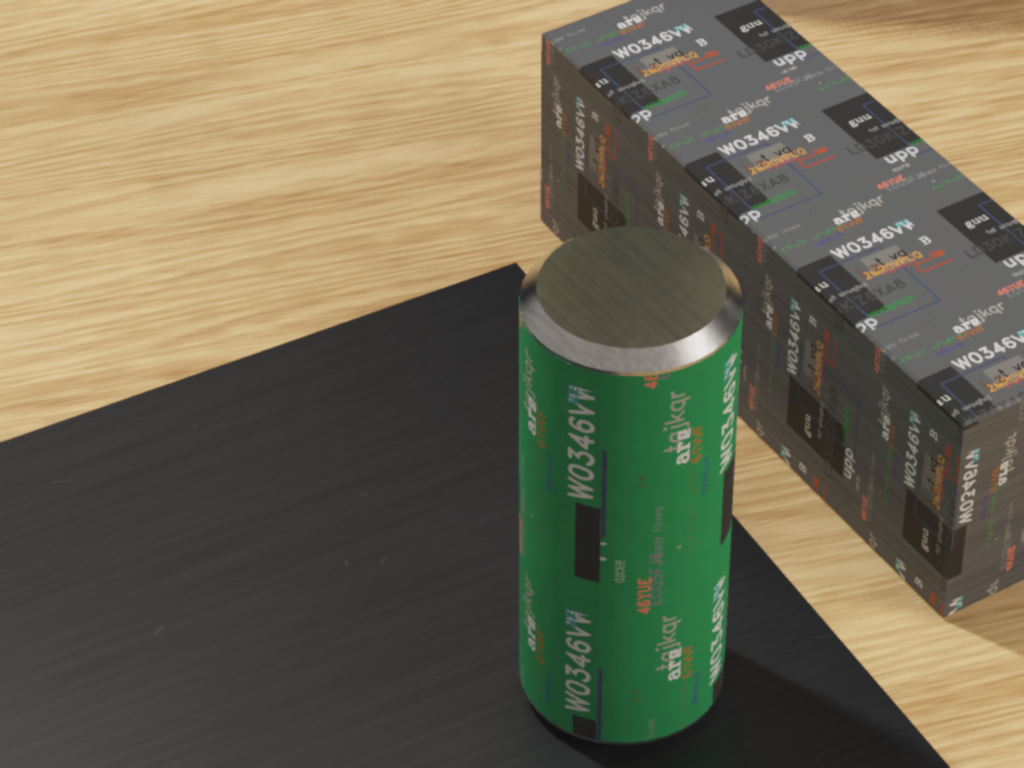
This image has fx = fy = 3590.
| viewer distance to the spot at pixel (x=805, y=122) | 100.2 centimeters |
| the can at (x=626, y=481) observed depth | 85.3 centimeters |
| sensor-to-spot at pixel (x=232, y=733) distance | 92.3 centimeters |
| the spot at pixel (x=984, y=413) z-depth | 91.1 centimeters |
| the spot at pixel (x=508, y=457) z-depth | 100.1 centimeters |
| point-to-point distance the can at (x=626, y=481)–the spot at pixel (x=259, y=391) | 19.7 centimeters |
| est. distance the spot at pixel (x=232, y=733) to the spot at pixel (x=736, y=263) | 19.1 centimeters |
